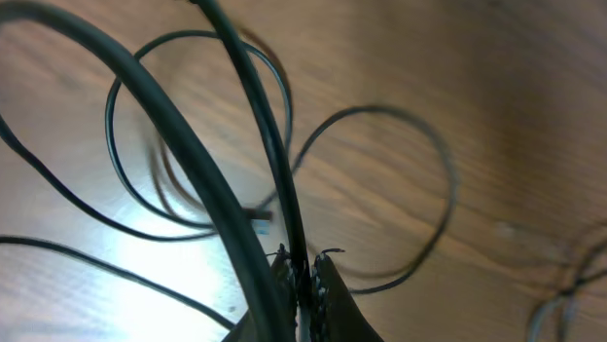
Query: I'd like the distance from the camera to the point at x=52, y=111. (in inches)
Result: 9.5
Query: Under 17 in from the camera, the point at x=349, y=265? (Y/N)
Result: Y
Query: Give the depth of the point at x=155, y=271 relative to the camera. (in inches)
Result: 10.5
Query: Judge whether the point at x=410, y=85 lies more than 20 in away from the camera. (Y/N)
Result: N
